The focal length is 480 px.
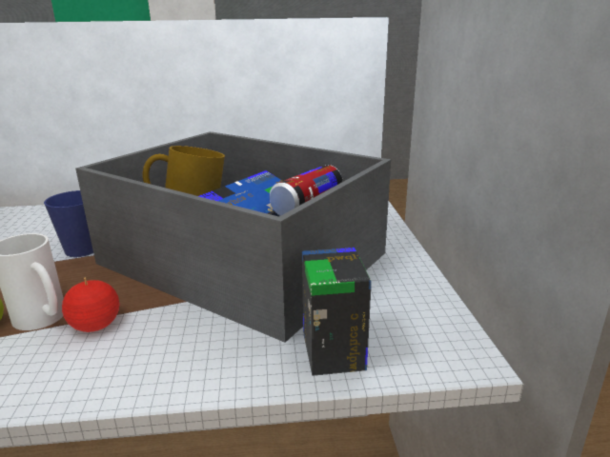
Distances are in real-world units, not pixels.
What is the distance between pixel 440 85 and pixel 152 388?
2.418 feet

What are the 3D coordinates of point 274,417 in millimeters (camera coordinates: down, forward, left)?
(209, 529, 33)

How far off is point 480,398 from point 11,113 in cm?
107.7

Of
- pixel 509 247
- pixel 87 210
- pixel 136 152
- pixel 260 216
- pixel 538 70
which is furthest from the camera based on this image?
pixel 136 152

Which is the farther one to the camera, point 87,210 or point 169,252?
point 87,210

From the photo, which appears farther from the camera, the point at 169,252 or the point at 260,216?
the point at 169,252

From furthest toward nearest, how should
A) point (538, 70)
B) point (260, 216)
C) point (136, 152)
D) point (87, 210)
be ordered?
1. point (136, 152)
2. point (87, 210)
3. point (538, 70)
4. point (260, 216)

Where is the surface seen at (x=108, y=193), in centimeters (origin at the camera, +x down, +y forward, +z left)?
(-5.3, 72.6, 29.8)

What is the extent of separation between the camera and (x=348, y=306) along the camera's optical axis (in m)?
0.526

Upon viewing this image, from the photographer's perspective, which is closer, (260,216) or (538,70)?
(260,216)

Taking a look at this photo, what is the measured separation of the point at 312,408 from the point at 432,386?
138mm

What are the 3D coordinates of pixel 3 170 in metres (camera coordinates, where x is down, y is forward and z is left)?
(-0.132, 1.098, 0.690)

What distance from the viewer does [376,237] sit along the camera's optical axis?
793 mm

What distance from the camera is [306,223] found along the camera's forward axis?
0.596 meters

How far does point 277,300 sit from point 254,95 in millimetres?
631

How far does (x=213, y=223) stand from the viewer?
615 millimetres

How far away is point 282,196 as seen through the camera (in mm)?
688

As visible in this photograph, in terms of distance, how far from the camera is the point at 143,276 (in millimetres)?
751

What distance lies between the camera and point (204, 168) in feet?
2.449

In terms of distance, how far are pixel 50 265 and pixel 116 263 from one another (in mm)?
142

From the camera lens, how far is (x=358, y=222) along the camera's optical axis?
724mm

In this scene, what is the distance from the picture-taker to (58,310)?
0.668 meters

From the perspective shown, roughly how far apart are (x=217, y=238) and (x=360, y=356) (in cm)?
23.2
